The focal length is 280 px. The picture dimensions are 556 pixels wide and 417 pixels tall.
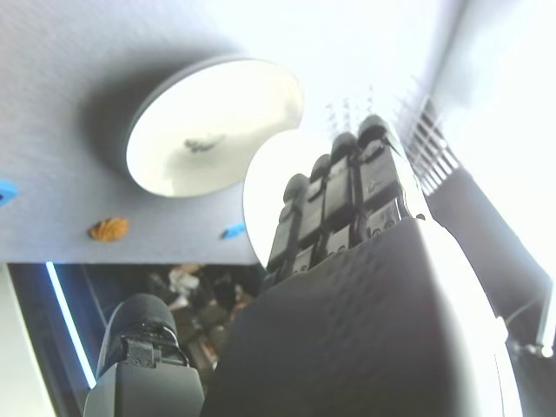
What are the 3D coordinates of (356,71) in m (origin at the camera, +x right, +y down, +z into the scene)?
(0.075, -0.189, 0.360)

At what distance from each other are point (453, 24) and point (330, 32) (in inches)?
9.24

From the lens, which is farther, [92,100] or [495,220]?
[495,220]

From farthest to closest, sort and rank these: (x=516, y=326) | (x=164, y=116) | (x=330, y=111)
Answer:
(x=516, y=326) > (x=330, y=111) > (x=164, y=116)

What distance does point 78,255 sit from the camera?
0.358 m

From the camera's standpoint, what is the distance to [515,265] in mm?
652

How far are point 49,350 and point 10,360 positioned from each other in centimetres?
5.1

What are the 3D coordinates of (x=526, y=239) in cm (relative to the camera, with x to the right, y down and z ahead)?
(53.1, 4.1, 65.5)

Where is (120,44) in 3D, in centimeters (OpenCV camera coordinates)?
(-11.7, -11.7, 18.6)

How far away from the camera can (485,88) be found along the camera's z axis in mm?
441

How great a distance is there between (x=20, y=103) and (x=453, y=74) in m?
0.553

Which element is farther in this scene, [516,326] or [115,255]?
[516,326]

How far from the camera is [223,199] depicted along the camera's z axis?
1.484 feet

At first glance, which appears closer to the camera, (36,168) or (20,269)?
(36,168)

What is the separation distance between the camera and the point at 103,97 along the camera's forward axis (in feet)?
0.686

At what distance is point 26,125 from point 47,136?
0.016 metres

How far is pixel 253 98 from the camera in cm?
29.6

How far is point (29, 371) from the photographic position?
1.422 feet

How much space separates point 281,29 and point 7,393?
60.8 centimetres

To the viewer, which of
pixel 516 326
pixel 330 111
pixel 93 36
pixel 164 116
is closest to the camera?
pixel 93 36

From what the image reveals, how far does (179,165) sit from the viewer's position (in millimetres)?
309

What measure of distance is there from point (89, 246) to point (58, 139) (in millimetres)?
184

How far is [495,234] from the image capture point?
2.246 ft
